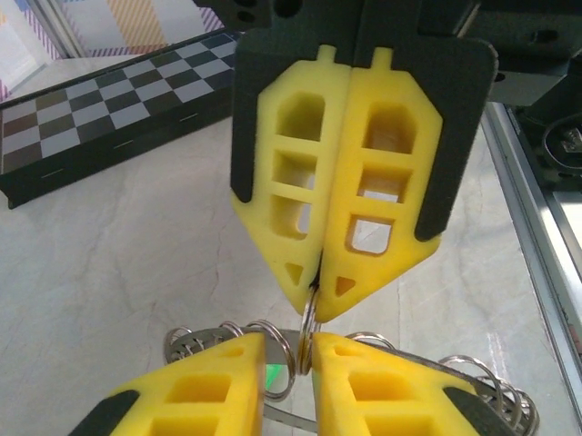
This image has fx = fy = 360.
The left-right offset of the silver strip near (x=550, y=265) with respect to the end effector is eight inches to the right.
